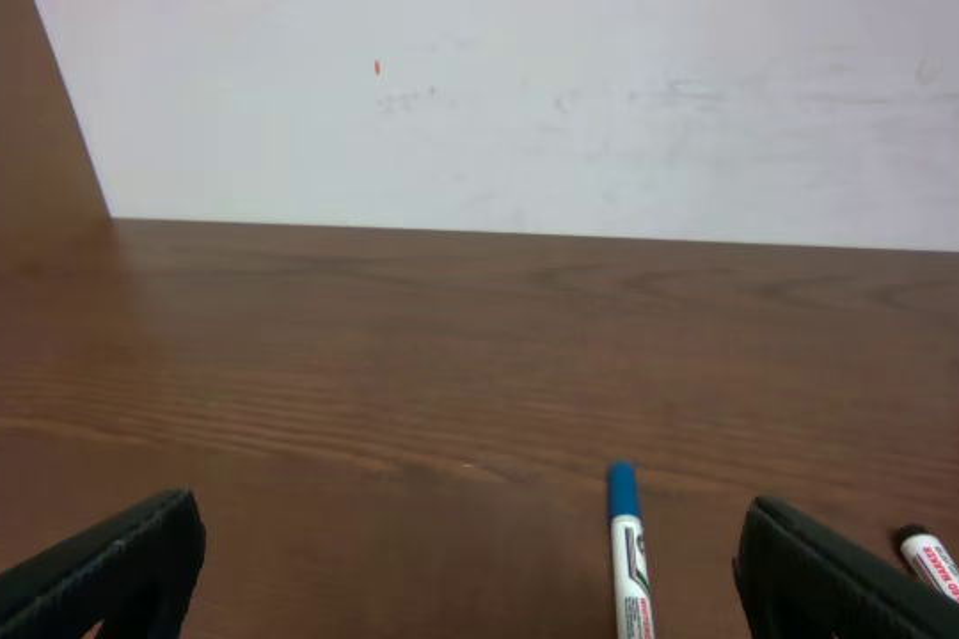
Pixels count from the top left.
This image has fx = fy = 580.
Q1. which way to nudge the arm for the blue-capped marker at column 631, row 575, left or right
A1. right

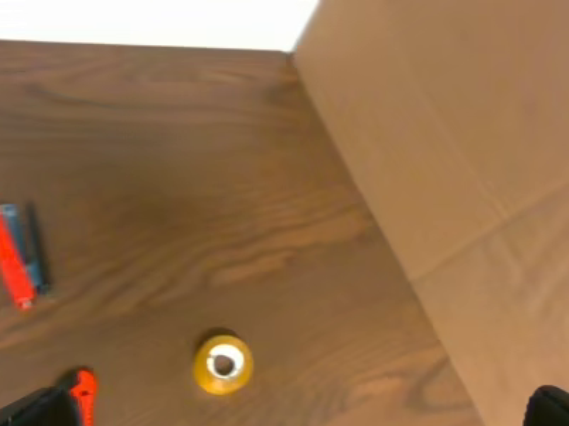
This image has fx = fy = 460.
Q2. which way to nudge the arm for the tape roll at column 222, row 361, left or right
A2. left

